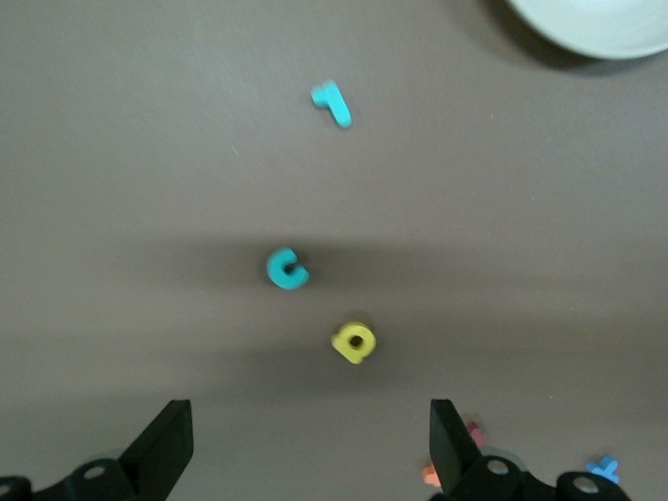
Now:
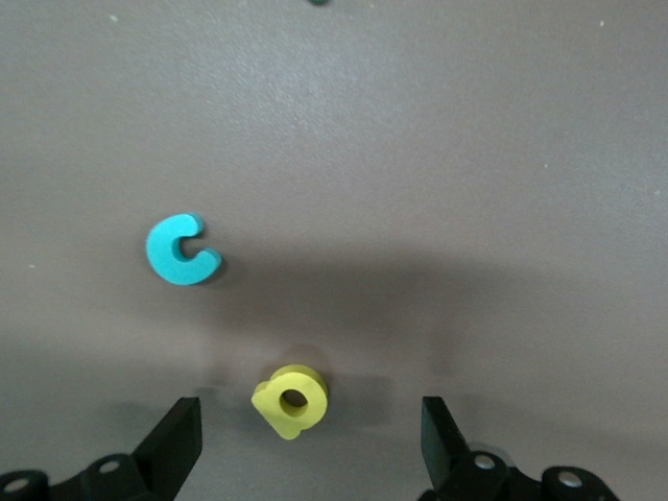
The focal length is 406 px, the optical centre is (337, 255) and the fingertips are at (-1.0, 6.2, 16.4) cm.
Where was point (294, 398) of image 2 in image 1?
[356, 340]
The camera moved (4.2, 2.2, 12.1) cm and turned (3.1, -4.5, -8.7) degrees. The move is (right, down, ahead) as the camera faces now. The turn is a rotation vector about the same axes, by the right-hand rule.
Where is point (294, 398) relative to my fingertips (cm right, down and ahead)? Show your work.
Same point in image 1: (356, 340)
Lens distortion: small
Corrected for the turn = (356, 340) rotated by (-3.1, 4.5, 8.7) degrees = (373, 368)
Parallax in x = 373 − 294 = 79 px
Pixels from centre = 373 − 337 = 36 px
Depth = (focal length × move right − pixels from centre × move ahead) ÷ parallax = (406 × 4.2 − 36 × 12.1) ÷ 79 = (1705.2 − 435.6) ÷ 79 = 1269.6 ÷ 79 = 16.1 cm
Right of the camera = (x − centre x) × depth ÷ focal length = (294 − 337) × 16.1 ÷ 406 = -1.7 cm
Down from the camera = (y − centre y) × depth ÷ focal length = (398 − 255) × 16.1 ÷ 406 = 5.7 cm
Offset = (right, down, depth) − fingertips = (-1.7, 5.7, 16.1) − (-1.0, 6.2, 16.4) = (-0.7, -0.5, -0.3) cm
Between the fingers? yes
